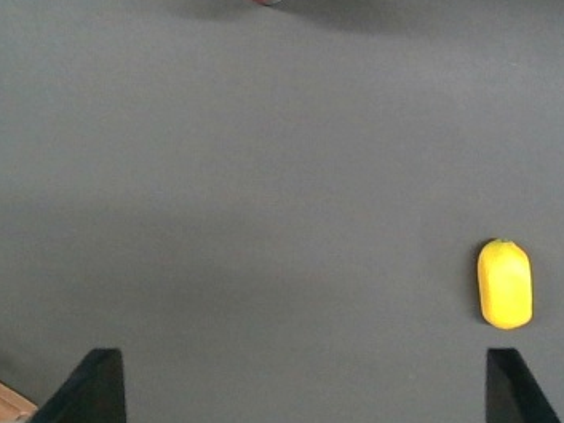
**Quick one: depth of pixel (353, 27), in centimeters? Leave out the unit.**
55.7

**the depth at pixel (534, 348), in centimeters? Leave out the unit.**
61.4

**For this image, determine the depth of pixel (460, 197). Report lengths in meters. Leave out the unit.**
0.582

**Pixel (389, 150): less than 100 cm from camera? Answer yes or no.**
Yes

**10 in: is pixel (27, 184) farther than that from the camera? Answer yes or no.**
Yes

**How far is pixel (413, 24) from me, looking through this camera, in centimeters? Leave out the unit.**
55.1

